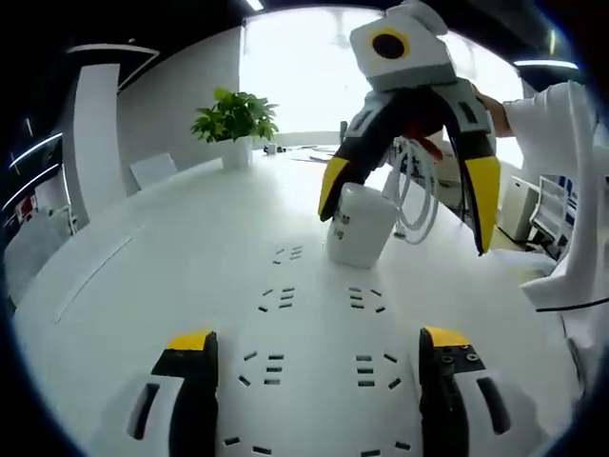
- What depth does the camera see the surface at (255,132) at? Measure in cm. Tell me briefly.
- The depth is 70.2 cm.
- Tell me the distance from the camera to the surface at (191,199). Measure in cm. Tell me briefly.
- Approximately 41.1 cm.
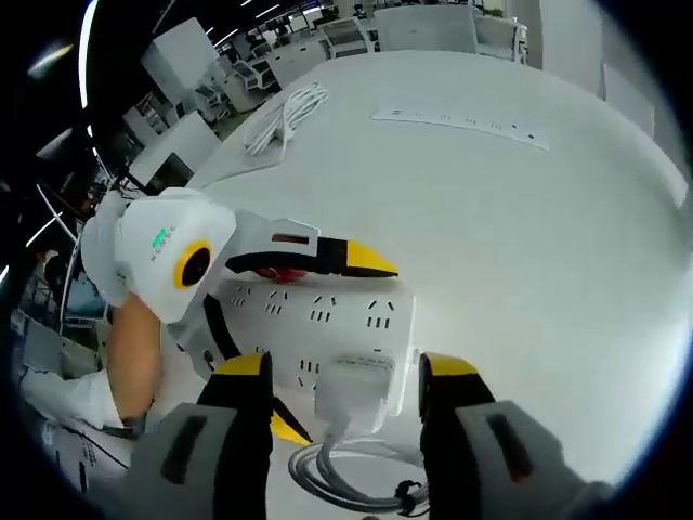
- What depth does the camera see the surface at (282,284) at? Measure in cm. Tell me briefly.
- The depth is 19.7 cm.
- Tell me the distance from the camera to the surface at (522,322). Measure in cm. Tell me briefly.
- Approximately 14.2 cm.
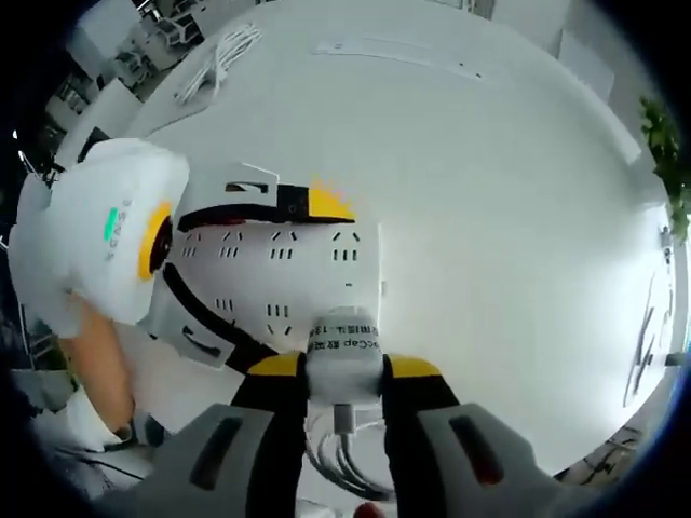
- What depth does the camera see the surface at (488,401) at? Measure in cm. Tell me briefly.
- The depth is 14.5 cm.
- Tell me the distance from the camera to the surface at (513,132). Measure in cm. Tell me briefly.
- Approximately 19.5 cm.
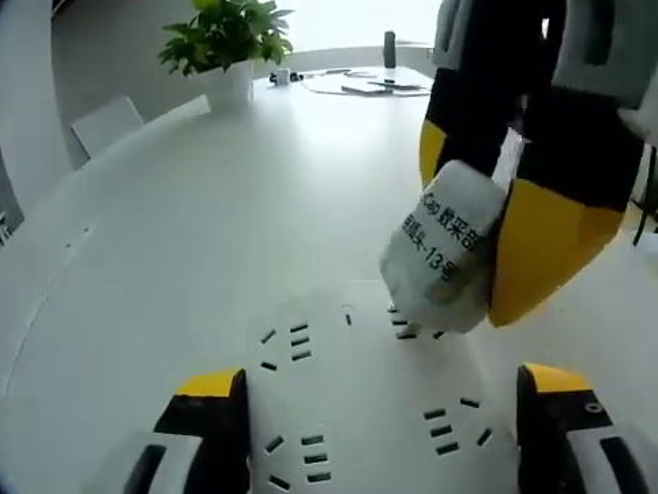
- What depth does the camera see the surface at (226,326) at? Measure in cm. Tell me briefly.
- The depth is 15.3 cm.
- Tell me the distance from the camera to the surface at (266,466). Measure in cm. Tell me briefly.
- Approximately 7.1 cm.
